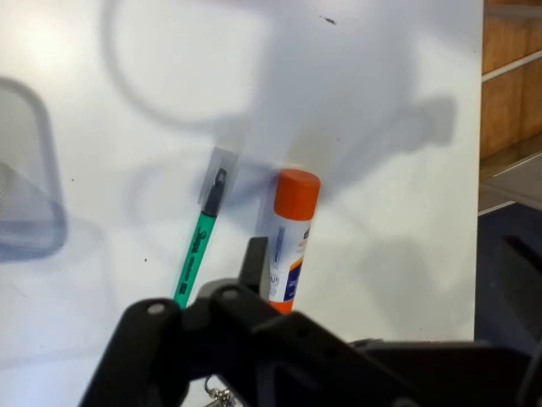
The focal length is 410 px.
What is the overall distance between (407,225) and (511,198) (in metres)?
0.85

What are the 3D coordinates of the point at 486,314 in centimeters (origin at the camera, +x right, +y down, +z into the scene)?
(48.7, 25.1, 90.0)

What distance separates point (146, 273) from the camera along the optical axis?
280mm

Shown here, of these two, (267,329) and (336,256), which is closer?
(267,329)

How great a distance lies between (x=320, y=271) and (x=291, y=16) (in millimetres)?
179

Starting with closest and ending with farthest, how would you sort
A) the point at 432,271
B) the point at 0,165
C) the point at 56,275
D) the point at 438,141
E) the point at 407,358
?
the point at 407,358 < the point at 0,165 < the point at 56,275 < the point at 438,141 < the point at 432,271

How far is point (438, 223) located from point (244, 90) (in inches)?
7.46

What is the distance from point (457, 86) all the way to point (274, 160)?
13.8 cm

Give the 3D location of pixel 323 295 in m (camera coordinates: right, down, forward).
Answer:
(0.042, 0.074, 0.328)

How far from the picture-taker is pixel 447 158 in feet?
0.99

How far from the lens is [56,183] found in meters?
0.24

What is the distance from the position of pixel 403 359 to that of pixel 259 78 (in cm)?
19.4

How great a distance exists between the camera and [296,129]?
10.40 inches

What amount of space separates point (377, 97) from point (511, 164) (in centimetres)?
111.1

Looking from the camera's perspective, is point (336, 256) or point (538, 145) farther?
point (538, 145)

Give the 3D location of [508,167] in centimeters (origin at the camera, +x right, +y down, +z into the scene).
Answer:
(67.1, -10.2, 112.6)

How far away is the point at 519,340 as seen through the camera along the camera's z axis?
0.82m

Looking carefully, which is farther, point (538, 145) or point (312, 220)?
point (538, 145)

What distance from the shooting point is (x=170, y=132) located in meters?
0.25

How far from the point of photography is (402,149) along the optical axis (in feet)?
0.95

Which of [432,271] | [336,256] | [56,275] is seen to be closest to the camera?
[56,275]

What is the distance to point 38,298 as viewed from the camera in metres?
0.27

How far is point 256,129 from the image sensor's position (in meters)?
0.26
